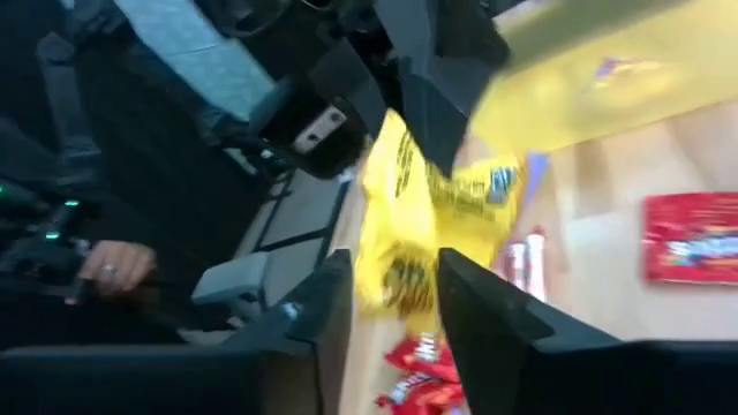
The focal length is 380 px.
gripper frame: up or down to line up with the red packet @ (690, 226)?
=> In the gripper's frame, pointing straight at the red packet @ (690, 226) requires the gripper to move down.
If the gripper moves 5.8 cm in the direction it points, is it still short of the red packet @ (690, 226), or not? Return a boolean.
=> True
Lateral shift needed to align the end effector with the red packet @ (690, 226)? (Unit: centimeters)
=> The lateral shift required before the jaws line up with the red packet @ (690, 226) is 20.4 cm to the right.
